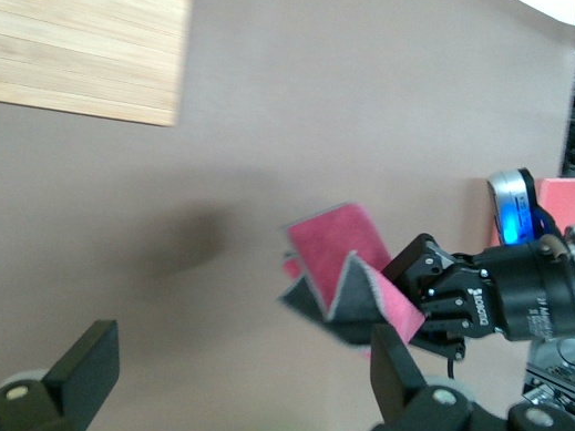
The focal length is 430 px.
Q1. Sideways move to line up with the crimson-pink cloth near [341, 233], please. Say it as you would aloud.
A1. right by three inches

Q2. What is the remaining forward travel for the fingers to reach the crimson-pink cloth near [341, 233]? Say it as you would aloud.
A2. nine inches

